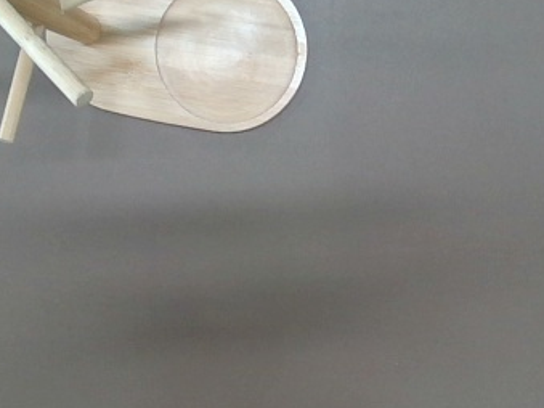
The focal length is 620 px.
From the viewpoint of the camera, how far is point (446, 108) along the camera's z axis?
543mm

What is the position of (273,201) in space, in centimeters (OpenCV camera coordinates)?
(0.1, -0.2, 54.8)

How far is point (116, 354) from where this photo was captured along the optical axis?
0.563 meters

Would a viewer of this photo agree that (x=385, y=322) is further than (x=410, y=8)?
Yes

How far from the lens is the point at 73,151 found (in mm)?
531

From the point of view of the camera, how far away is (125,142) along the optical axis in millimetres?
532

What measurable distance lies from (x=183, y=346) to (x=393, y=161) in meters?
0.252

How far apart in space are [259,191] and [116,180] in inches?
4.89

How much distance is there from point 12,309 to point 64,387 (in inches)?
3.44

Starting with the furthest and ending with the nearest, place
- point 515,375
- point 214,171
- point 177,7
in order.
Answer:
point 515,375 → point 214,171 → point 177,7

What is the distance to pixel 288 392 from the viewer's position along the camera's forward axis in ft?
1.897

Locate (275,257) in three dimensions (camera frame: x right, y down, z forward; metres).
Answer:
(0.003, 0.048, 0.556)

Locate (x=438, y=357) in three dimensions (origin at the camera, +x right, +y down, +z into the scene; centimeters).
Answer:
(15.6, 14.3, 58.1)

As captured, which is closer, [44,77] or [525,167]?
[44,77]

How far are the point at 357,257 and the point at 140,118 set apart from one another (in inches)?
8.89

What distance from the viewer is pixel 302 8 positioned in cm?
52.2

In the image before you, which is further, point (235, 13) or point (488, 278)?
point (488, 278)

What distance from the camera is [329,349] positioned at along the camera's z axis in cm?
57.3

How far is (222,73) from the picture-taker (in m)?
0.520

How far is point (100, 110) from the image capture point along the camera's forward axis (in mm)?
527

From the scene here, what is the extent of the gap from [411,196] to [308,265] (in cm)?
11.0

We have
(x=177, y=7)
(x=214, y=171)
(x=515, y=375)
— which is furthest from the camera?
(x=515, y=375)

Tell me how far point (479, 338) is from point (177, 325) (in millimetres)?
280
